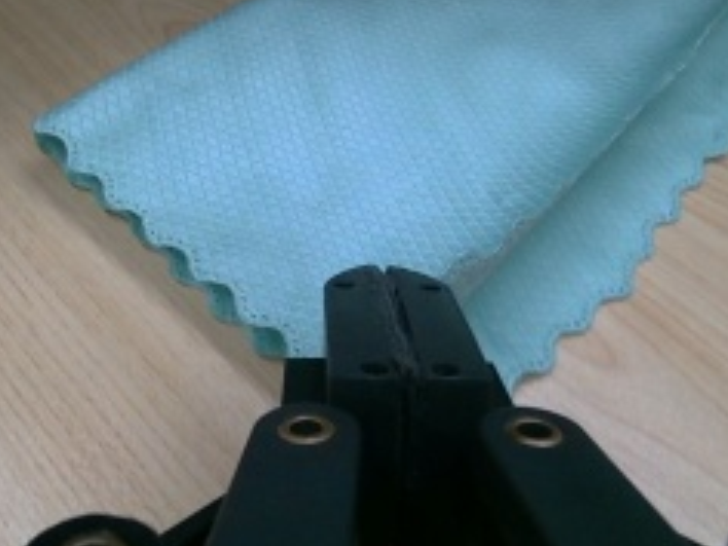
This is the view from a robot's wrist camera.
**Question:** Which is nearer to us in this shot, the spot at pixel (569,402) or the spot at pixel (612,75)? Tell me briefly.
**Answer:** The spot at pixel (569,402), it seems.

**Question:** Which is nearer to us in this shot, the spot at pixel (637,300) or the spot at pixel (498,131)? Tell me briefly.
**Answer:** The spot at pixel (637,300), it seems.

**Question:** Which is nearer to us in this shot, the spot at pixel (464,146) or the spot at pixel (384,522)? Tell me briefly.
**Answer:** The spot at pixel (384,522), it seems.

**Question:** please estimate depth for the spot at pixel (177,427)
Tell me briefly.
**Answer:** About 12.2 centimetres.

**Question:** How far is the spot at pixel (612,75) located from the spot at pixel (569,402)? Tell me briefly.
**Answer:** 10.3 centimetres

